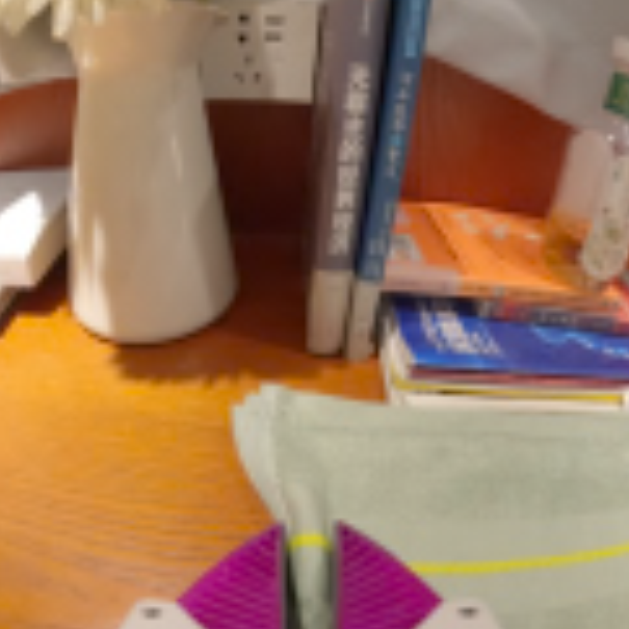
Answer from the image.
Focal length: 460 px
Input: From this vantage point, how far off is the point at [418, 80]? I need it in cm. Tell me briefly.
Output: Along the camera's viewing axis, the point at [418, 80] is 20.0 cm out.
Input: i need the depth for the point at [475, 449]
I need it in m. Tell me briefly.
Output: The point at [475, 449] lies at roughly 0.234 m from the camera.
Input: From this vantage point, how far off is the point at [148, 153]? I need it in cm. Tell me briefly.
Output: Relative to the camera, the point at [148, 153] sits at a depth of 24.2 cm.
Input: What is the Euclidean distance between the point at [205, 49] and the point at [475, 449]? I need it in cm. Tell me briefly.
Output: The estimated distance from the point at [475, 449] to the point at [205, 49] is 33.6 cm.
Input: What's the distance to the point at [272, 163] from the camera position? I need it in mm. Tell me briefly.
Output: The camera is separated from the point at [272, 163] by 399 mm.
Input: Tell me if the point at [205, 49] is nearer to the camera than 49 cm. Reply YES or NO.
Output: YES
